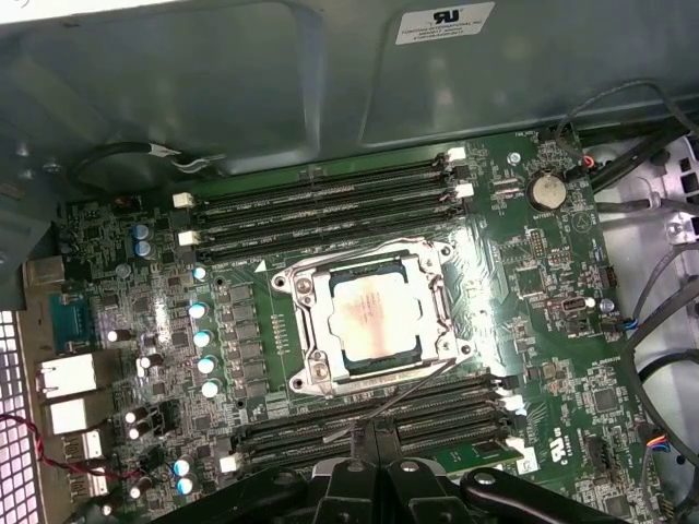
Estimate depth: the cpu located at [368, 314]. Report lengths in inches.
9.1 in
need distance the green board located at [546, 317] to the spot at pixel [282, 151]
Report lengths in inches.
6.9 in
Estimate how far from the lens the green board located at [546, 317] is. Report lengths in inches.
9.7 in
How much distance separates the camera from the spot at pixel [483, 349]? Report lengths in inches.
9.5 in
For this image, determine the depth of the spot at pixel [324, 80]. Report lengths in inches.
6.5 in
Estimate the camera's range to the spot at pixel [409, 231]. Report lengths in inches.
9.6 in
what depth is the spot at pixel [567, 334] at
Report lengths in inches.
9.7 in
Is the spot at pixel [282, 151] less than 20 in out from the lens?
yes
